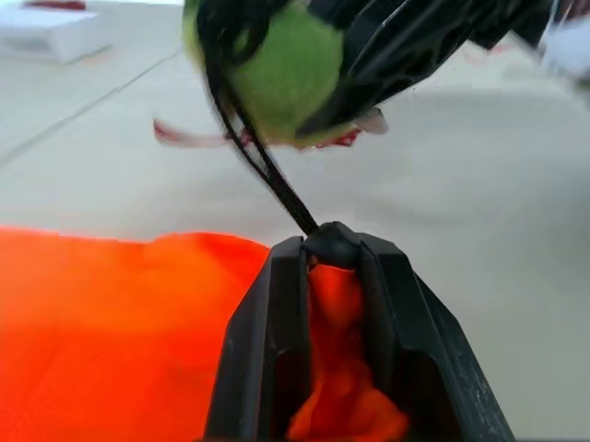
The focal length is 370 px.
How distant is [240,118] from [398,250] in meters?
0.05

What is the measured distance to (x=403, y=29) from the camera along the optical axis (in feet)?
0.26

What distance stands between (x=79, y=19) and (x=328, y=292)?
45.3cm

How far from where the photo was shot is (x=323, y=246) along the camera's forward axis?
0.09 meters

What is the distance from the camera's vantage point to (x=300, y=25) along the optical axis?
0.264 ft

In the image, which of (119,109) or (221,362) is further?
(119,109)

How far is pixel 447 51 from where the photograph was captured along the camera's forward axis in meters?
0.09

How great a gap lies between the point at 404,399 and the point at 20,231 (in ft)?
0.58

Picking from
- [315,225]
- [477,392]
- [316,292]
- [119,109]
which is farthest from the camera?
[119,109]

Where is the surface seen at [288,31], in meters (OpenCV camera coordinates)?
(-0.001, -0.043, 0.081)

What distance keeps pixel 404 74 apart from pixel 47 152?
0.23 meters

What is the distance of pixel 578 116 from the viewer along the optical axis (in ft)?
0.93

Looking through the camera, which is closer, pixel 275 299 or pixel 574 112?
pixel 275 299

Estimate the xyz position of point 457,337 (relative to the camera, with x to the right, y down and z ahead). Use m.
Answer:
(0.028, 0.020, 0.062)

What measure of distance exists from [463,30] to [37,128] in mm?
283

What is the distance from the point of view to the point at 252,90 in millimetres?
87

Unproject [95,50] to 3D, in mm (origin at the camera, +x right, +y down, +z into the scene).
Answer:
(-230, -200, 414)

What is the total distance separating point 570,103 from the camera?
0.30m

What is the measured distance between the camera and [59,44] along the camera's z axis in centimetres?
36.7

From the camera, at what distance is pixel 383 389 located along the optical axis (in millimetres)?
61

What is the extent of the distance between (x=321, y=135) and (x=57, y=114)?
266mm

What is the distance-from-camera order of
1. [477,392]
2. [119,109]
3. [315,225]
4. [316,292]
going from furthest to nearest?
[119,109] > [315,225] > [316,292] > [477,392]

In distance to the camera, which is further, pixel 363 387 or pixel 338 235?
pixel 338 235
